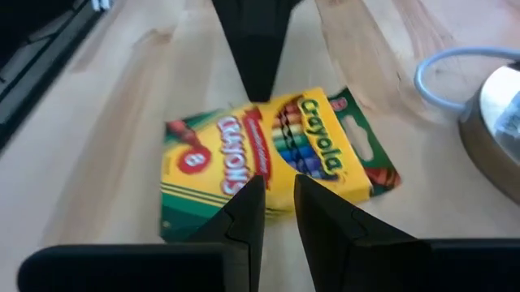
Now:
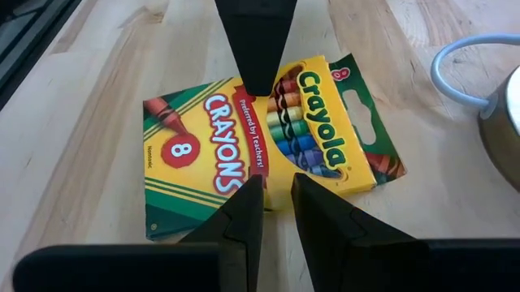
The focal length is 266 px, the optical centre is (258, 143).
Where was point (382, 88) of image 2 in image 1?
[370, 97]
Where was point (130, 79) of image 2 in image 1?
[141, 93]
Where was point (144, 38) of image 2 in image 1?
[154, 57]
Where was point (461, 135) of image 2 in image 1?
[443, 137]
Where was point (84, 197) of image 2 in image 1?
[99, 197]
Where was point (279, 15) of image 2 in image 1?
[272, 32]
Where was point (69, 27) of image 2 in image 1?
[87, 49]
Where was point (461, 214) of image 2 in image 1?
[443, 207]
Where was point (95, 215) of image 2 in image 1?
[109, 213]
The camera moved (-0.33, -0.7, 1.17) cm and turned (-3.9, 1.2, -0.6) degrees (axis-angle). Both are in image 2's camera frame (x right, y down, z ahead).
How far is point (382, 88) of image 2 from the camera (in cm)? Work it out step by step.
Same point in image 1: (370, 97)
Lens distortion: small
With the camera's turn undone = (370, 97) rotated by (3.9, -1.2, 0.6) degrees = (366, 80)
Parallax in x = 366 - 382 = -16 px
Pixels from centre = 366 - 258 = 108 px
Depth = (focal length * move right - pixels from centre * move ahead) / parallax = (266 * (-0.33) - 108 * 1.17) / (-16) = (-87.78 - 126.36) / (-16) = -214.14 / (-16) = 13.4 cm
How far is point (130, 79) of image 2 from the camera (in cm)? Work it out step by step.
Same point in image 1: (141, 93)
Lens distortion: small
With the camera's turn undone = (141, 93) rotated by (3.9, -1.2, 0.6) degrees = (133, 72)
Parallax in y = 72 - 79 = -7 px, too small to triangulate
Estimated depth: about 15.9 cm
